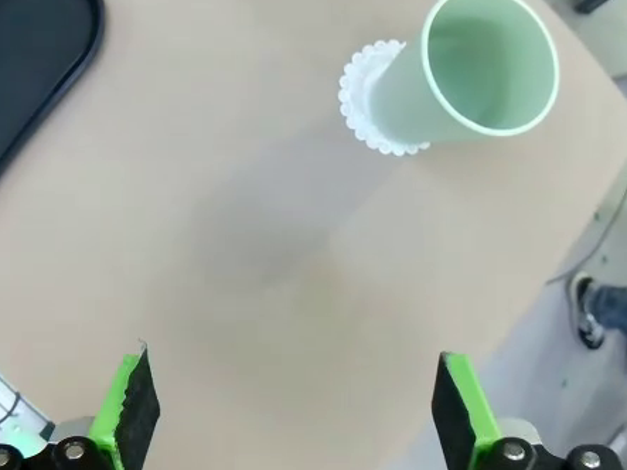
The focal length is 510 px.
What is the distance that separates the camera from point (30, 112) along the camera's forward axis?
1.218 feet

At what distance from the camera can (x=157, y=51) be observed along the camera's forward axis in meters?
0.387

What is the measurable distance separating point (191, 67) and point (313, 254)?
182 mm

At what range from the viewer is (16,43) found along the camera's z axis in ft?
1.194

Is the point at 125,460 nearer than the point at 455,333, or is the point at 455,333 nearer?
the point at 125,460

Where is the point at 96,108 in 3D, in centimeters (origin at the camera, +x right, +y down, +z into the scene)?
(-17.6, -10.3, 38.3)

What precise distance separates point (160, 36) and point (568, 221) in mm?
404

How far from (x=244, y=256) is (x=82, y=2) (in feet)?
0.840

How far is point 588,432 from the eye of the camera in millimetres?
1599

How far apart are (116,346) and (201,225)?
125mm

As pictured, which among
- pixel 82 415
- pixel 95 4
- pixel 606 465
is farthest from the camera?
pixel 82 415

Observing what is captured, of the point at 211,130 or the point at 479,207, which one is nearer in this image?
the point at 211,130

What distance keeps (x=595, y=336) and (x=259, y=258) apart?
1.533m

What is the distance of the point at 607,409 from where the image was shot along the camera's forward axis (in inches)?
63.48

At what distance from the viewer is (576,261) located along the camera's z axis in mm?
1535

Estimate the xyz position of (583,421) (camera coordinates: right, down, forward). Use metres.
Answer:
(0.976, 0.671, 1.592)

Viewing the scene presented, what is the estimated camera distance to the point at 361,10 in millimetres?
408

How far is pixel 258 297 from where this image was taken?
41.5cm

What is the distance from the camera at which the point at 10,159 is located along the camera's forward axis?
0.372 m

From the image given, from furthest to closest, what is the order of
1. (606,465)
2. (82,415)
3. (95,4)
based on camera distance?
(82,415) → (95,4) → (606,465)

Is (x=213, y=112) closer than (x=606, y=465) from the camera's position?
No

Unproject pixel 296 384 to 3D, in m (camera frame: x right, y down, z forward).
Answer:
(-0.014, 0.127, 0.425)

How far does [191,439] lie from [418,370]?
8.20 inches
